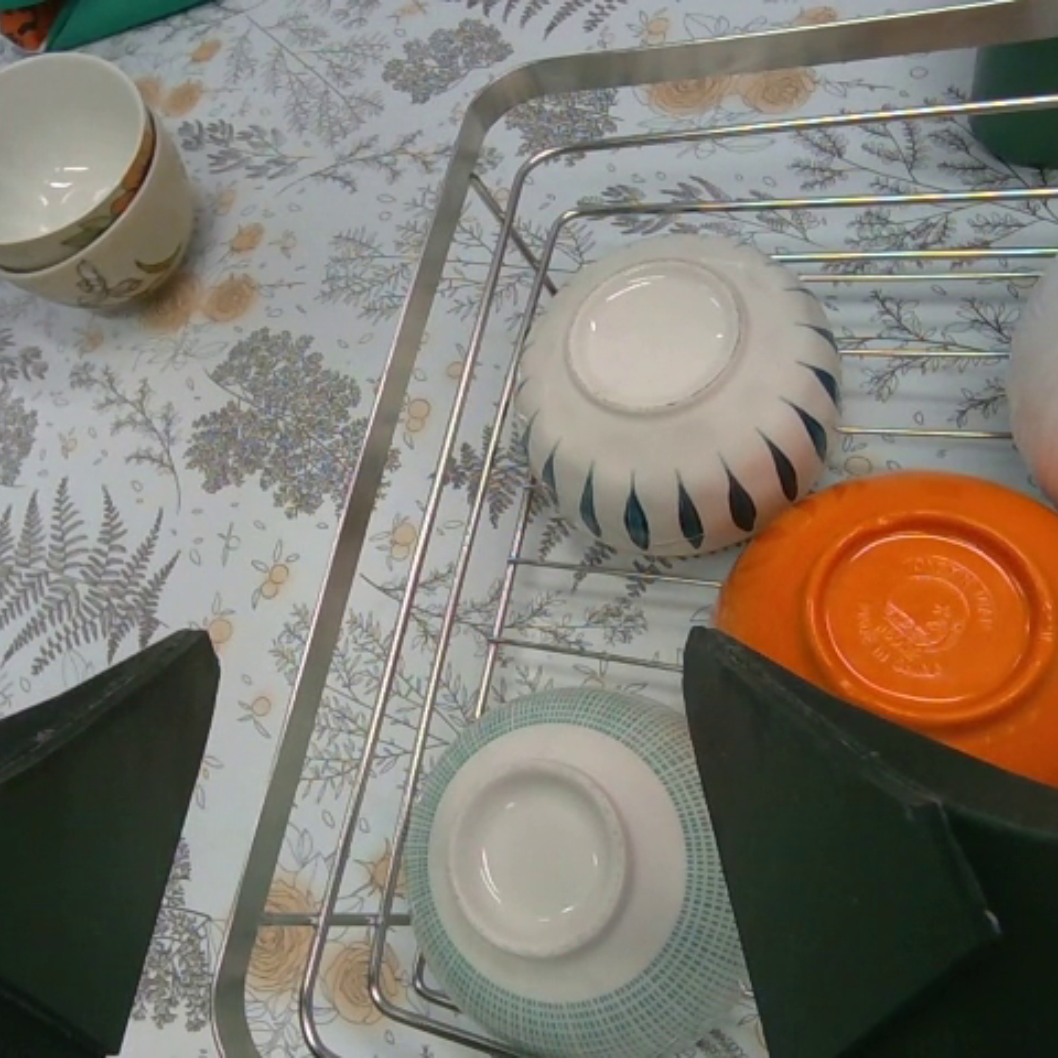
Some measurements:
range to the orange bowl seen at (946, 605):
8.2 inches
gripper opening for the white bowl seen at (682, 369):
3.9 inches
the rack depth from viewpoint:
10.1 inches
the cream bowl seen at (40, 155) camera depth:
18.5 inches
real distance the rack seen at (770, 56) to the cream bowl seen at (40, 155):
15.4 inches
